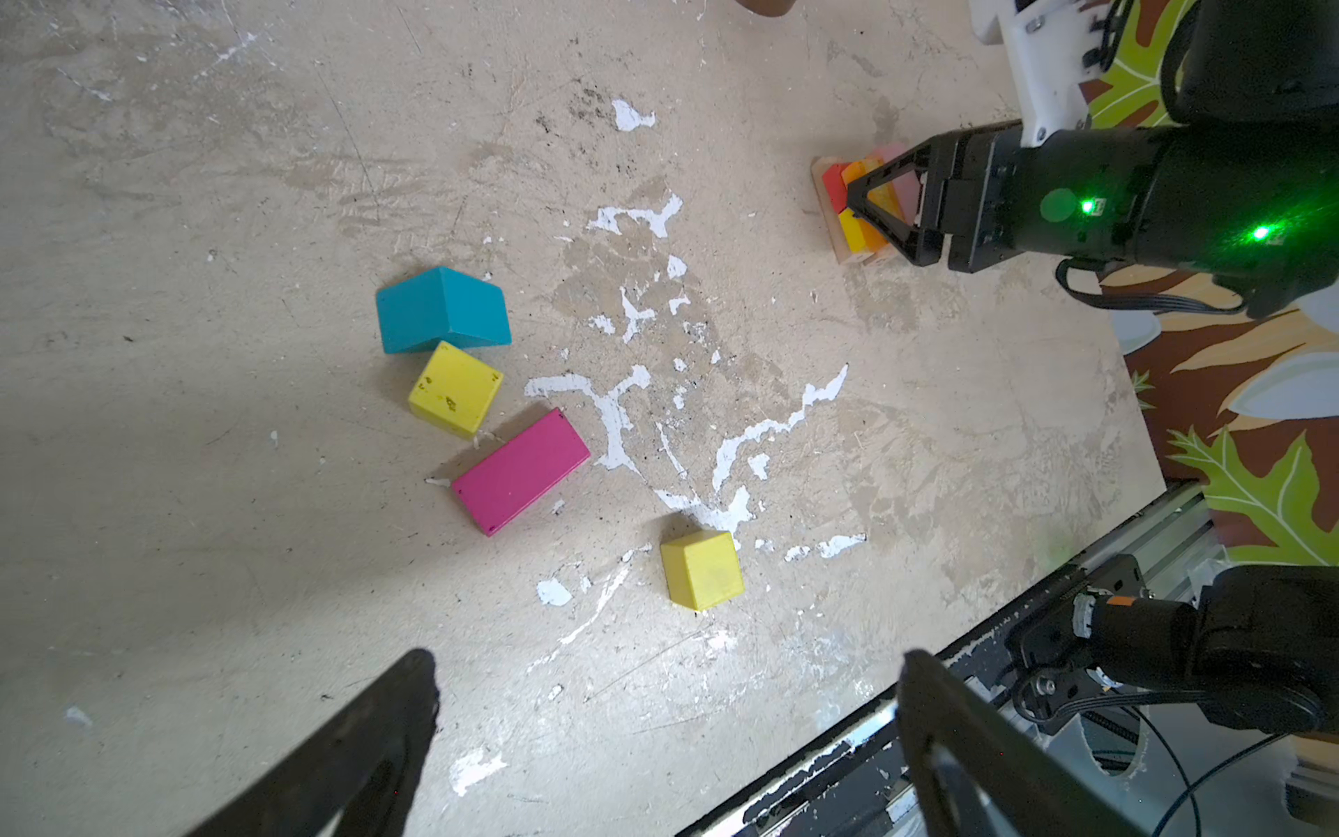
<question>If a crop box centered on the red block located at x=834, y=184 were slid until it was centered on the yellow block located at x=453, y=393, would it slide left or right?</question>
<answer>Left</answer>
<question>If a ripple spread out evenly in all directions from the camera, which object would it pass first, the yellow block located at x=453, y=393 or the red block located at x=834, y=184?</question>
<answer>The yellow block</answer>
<question>Suppose the robot picks up the red block located at x=834, y=184, then the yellow block located at x=453, y=393. Which way does its hand move between the picks, left or right?</question>
<answer>Left</answer>
<question>For a time-of-flight sensor at the lens, would the magenta slab located at x=513, y=478 or the red block located at x=834, y=184 return its echo later? Answer the red block located at x=834, y=184 or the magenta slab located at x=513, y=478.</question>
<answer>The red block</answer>
